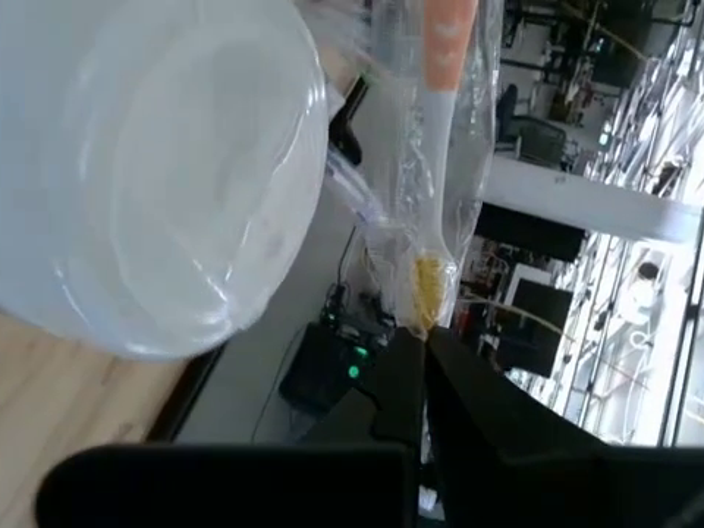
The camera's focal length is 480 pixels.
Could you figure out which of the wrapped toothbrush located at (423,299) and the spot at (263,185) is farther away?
The spot at (263,185).

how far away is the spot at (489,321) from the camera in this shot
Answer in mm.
3527 mm.

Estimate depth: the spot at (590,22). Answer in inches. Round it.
164 in.

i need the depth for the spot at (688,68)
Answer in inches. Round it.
183 in.

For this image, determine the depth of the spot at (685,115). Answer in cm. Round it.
461 cm.

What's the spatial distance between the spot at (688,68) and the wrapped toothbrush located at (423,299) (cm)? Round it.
603 cm.

